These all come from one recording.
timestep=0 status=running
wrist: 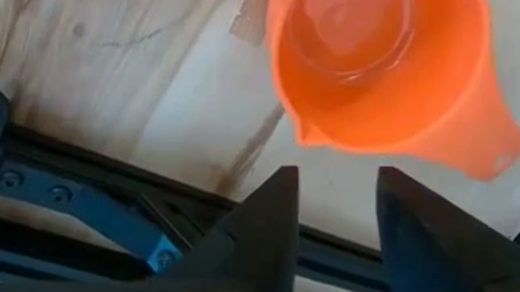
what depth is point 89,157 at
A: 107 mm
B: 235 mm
B: 235 mm
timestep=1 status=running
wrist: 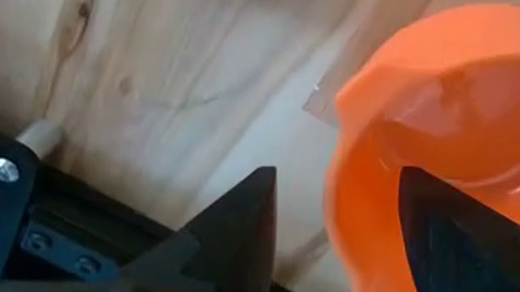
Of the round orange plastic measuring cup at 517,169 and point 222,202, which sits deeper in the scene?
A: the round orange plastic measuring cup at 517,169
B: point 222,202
A: the round orange plastic measuring cup at 517,169
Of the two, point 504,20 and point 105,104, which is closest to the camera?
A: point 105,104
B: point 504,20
B: point 504,20
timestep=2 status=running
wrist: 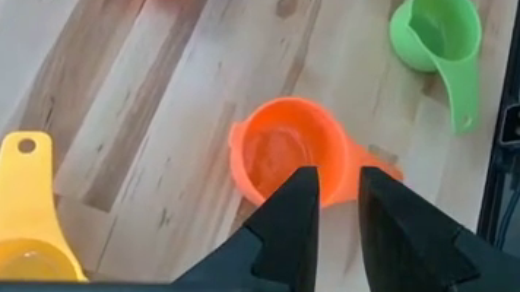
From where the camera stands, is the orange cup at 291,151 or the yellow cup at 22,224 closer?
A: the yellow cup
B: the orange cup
A: the yellow cup
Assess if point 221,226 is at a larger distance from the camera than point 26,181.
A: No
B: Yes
B: Yes
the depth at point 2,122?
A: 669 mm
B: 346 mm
B: 346 mm
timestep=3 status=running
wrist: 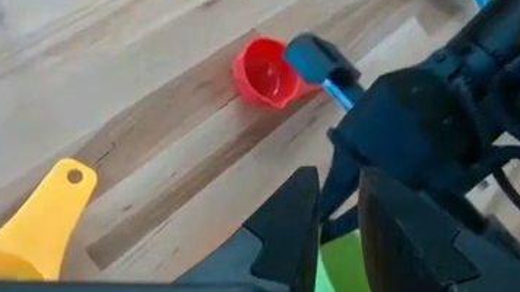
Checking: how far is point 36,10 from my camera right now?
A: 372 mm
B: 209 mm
A: 372 mm
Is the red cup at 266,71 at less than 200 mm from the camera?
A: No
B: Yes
A: No
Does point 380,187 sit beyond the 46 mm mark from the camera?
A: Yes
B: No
A: Yes
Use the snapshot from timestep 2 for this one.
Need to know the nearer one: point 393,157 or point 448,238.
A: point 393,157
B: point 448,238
B: point 448,238
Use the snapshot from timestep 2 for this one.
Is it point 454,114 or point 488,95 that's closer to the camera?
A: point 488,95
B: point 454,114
B: point 454,114
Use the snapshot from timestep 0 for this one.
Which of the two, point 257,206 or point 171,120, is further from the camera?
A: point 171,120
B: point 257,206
A: point 171,120
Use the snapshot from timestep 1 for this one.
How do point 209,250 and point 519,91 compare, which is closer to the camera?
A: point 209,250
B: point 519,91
A: point 209,250
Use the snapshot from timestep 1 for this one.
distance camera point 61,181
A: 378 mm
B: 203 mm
B: 203 mm
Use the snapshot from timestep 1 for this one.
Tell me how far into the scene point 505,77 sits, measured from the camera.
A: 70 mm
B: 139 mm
B: 139 mm
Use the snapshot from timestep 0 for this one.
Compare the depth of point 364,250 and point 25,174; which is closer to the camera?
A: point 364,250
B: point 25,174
B: point 25,174
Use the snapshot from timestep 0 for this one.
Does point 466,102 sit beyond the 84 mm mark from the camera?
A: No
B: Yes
B: Yes
